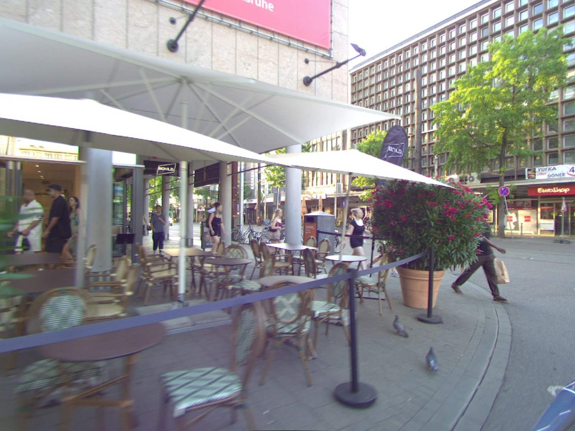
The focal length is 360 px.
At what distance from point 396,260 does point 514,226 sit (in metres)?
20.4

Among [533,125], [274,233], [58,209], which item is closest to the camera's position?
[58,209]

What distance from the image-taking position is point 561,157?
24.0 m

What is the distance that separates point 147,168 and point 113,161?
7.32 ft

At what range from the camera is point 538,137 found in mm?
25128

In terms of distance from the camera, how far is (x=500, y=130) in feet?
69.2

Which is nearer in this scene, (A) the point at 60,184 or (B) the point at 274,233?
(A) the point at 60,184

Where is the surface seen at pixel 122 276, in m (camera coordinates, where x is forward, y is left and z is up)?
(7.63, 3.53, -1.25)

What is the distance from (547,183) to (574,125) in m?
4.16

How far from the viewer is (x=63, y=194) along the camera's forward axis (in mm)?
6971

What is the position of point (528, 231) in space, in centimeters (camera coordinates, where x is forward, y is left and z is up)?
(2605, -1759, -109)

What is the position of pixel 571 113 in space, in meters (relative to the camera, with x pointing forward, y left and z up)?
(23.17, -18.54, 6.42)

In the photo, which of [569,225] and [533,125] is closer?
[533,125]

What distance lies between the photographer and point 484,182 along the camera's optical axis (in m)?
26.2

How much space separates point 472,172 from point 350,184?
27127 mm

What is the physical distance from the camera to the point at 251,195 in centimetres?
6265

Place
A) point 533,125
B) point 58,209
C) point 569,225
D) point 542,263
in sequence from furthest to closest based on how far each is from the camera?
point 569,225, point 533,125, point 542,263, point 58,209

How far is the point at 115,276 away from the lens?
7725 mm

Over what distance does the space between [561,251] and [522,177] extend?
11155 millimetres

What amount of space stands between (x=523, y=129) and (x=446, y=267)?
2245cm

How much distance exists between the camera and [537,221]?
2565cm

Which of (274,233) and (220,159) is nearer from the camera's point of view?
(274,233)

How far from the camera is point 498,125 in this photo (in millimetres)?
22593
